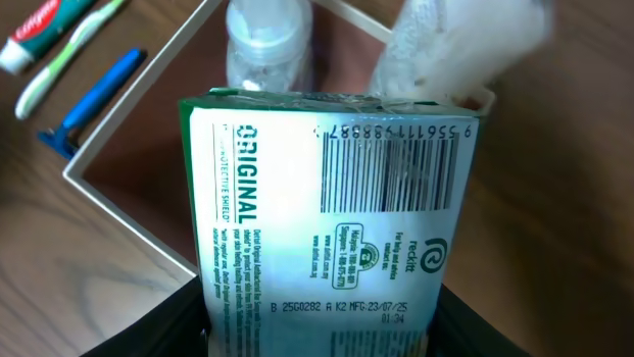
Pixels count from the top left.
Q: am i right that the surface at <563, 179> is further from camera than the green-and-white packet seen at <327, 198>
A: yes
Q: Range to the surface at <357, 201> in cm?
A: 6.2 centimeters
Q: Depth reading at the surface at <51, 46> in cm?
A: 30.2 centimeters
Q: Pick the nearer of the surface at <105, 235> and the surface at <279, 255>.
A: the surface at <279, 255>
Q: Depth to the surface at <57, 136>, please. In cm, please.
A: 28.0 centimeters
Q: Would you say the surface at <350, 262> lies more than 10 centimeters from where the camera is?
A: no
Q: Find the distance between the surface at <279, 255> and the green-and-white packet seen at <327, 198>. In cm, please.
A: 1.5 centimeters
